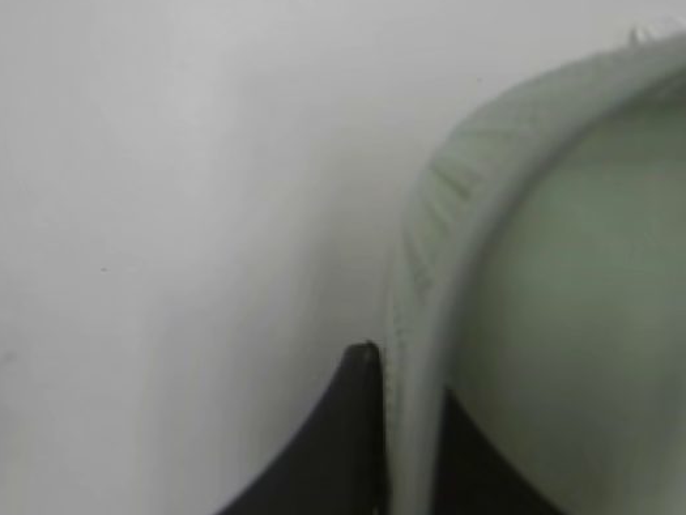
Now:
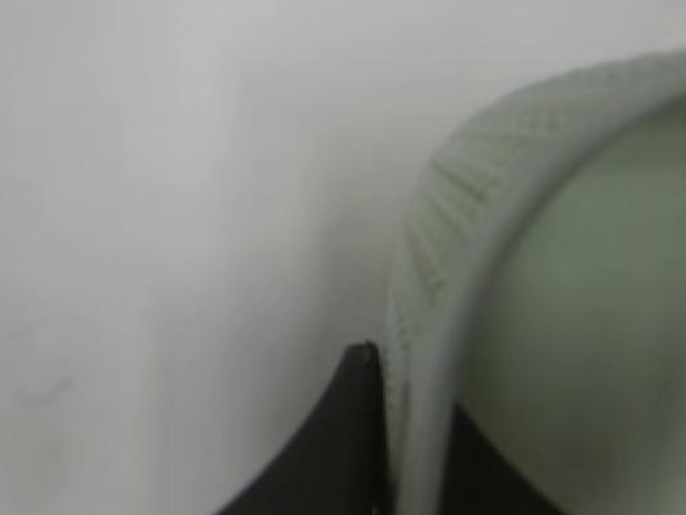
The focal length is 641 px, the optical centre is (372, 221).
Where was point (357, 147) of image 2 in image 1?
[309, 121]
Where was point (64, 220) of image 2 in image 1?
[14, 195]
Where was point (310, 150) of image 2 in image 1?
[261, 125]
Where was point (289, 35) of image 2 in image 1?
[238, 9]
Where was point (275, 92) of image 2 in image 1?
[225, 66]
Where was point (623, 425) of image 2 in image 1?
[575, 397]
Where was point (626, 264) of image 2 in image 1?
[575, 235]
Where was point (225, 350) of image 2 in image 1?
[178, 327]
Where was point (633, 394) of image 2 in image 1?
[584, 365]
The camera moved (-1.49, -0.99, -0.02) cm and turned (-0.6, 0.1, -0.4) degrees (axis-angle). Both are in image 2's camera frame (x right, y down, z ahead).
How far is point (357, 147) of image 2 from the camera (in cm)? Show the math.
Same point in image 1: (309, 121)
Lens distortion: small
Corrected for the turn = (309, 121) rotated by (0.6, -0.1, 0.4) degrees = (308, 114)
Disparity in x = 308 - 357 = -49 px
Pixels from centre = 308 - 372 = -64 px
Depth = (focal length × move right - pixels from centre × move ahead) / disparity = (641 × (-1.49) - (-64) × (-0.02)) / (-49) = (-955.09 - 1.28) / (-49) = -956.37 / (-49) = 19.5 cm
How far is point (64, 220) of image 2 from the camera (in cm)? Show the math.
Same point in image 1: (14, 195)
Lens distortion: small
Corrected for the turn = (14, 195) rotated by (0.6, -0.1, 0.4) degrees = (13, 186)
Disparity in x = 13 - 64 = -51 px
Pixels from centre = 13 - 372 = -359 px
Depth = (focal length × move right - pixels from centre × move ahead) / disparity = (641 × (-1.49) - (-359) × (-0.02)) / (-51) = (-955.09 - 7.18) / (-51) = -962.27 / (-51) = 18.9 cm
